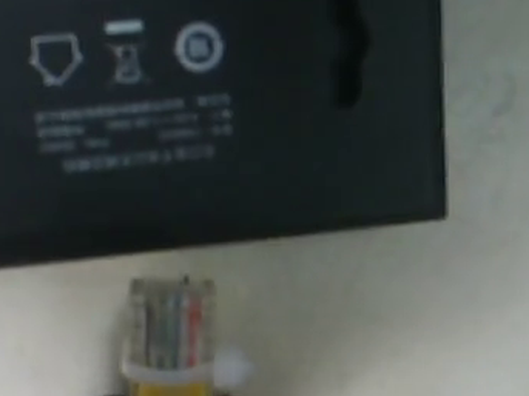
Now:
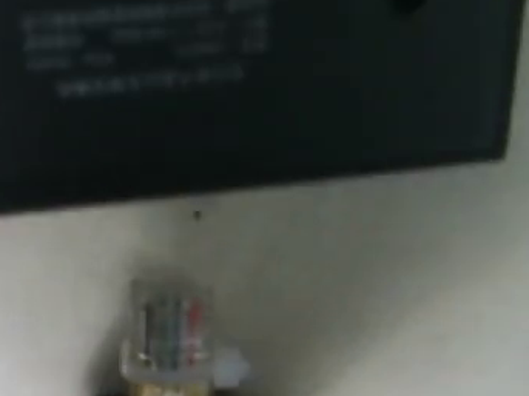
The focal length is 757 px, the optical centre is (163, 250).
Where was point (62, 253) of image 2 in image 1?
[67, 314]
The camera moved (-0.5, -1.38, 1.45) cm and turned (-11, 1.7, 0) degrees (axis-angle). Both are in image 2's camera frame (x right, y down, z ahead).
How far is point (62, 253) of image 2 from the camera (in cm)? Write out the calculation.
Same point in image 1: (67, 314)
Lens distortion: small
Corrected for the turn = (67, 314) rotated by (11, -1.7, 0) degrees = (44, 168)
Parallax in y = 168 − 253 = -85 px
Pixels from centre = 168 − 250 = -82 px
Depth = (focal length × move down − pixels from centre × move ahead) / parallax = (757 × (-1.38) − (-82) × 1.45) / (-85) = (-1044.66 − (-118.9)) / (-85) = -925.76 / (-85) = 10.9 cm
